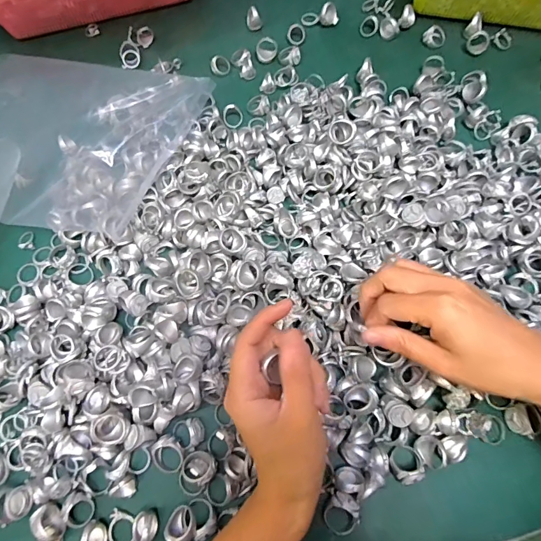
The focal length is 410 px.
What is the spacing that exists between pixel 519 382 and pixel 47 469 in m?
0.351

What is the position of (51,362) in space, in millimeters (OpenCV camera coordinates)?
(-194, 80, 349)

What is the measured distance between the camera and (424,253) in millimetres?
395

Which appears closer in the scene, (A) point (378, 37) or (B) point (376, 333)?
(B) point (376, 333)

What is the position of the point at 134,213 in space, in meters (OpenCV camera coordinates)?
(-0.138, -0.058, 0.399)

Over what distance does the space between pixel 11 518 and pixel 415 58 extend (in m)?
0.628

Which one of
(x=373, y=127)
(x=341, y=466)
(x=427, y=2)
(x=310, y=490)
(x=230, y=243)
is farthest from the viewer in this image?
(x=427, y=2)

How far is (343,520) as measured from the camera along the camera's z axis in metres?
0.330

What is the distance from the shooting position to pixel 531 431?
348mm

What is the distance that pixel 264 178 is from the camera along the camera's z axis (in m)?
0.422

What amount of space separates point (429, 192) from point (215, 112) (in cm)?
24.7

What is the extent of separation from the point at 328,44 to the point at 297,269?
329 mm

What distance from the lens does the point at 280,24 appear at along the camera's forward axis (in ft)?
1.717

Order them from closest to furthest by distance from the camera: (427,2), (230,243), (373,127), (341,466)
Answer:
1. (341,466)
2. (230,243)
3. (373,127)
4. (427,2)

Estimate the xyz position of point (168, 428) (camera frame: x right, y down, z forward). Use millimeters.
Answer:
(-87, 132, 344)

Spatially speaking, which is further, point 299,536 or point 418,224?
point 418,224

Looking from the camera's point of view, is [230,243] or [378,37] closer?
[230,243]

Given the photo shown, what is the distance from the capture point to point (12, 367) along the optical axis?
34.2 centimetres

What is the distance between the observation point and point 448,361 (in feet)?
0.899

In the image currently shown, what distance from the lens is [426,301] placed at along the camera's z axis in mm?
275

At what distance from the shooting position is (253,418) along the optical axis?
254 mm

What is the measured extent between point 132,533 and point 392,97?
1.622ft

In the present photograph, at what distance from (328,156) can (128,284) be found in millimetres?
239
